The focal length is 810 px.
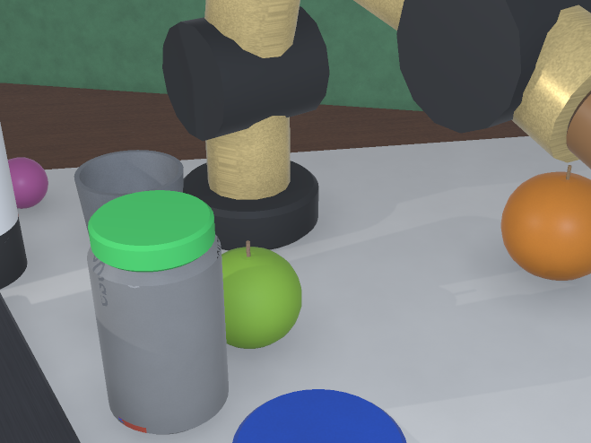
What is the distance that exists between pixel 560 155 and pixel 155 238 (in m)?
0.207

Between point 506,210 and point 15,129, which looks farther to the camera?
point 15,129

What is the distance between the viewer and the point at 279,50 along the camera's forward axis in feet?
1.859

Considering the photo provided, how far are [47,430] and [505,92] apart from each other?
0.971ft

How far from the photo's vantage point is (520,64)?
1.258 feet

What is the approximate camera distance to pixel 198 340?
1.371 ft

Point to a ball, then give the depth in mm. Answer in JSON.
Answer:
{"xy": [28, 181], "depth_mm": 658}

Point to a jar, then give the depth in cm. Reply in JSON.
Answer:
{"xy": [160, 309], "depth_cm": 39.9}

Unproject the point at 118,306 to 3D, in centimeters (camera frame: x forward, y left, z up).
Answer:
(40.0, 8.8, -4.2)

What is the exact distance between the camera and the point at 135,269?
1.279 ft

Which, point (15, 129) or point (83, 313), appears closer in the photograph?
point (83, 313)

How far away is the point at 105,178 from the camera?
513mm

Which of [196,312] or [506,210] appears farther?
[506,210]

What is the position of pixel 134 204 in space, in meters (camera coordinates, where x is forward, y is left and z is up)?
(0.424, 0.085, 0.009)

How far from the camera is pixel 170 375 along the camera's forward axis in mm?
419

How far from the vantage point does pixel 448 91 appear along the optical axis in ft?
1.397

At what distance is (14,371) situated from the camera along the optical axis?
47.5 centimetres

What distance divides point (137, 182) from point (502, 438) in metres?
0.273

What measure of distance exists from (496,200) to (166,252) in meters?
0.389
